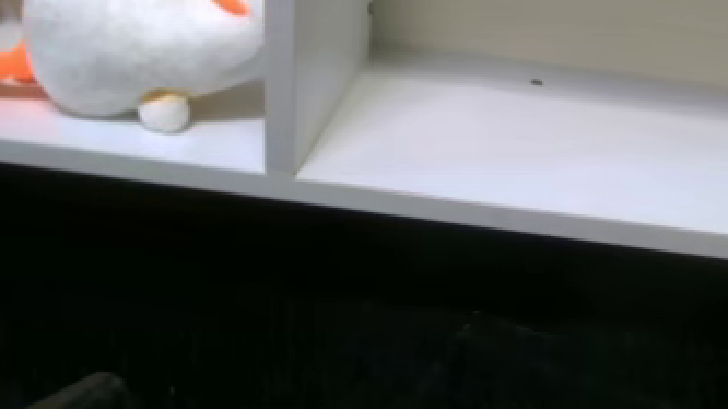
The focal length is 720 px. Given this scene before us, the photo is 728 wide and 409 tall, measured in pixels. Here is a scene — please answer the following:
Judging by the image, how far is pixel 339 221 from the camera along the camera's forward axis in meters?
0.430

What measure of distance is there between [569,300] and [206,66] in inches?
8.52

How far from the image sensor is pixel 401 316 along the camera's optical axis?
365mm

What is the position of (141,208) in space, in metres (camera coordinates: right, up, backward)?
(-0.126, -0.002, -0.439)

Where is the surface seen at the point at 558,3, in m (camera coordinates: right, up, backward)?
(0.125, 0.130, -0.443)

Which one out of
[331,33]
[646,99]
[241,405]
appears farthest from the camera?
[646,99]

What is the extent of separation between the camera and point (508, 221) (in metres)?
0.311

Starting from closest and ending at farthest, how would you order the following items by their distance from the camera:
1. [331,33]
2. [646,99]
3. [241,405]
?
1. [241,405]
2. [331,33]
3. [646,99]

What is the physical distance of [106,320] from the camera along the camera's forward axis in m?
0.360

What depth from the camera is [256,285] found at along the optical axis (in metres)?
0.383

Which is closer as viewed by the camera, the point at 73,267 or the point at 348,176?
the point at 348,176

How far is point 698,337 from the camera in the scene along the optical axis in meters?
0.348

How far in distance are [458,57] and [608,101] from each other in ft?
0.345

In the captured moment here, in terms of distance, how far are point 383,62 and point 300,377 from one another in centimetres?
21.0

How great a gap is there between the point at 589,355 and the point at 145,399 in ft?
0.656

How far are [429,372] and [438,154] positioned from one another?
10.3cm

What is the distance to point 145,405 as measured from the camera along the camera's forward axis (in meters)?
0.316

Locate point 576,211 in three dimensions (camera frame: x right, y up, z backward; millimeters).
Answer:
(93, -3, -304)

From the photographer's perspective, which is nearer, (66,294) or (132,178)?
(132,178)

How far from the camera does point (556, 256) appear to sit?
40.8 centimetres

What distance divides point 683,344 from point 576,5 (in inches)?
8.81

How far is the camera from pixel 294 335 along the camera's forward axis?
35.2 centimetres

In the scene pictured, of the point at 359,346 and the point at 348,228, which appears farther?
the point at 348,228
